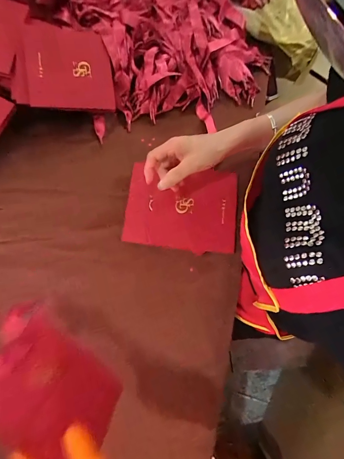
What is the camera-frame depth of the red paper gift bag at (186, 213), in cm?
45.7
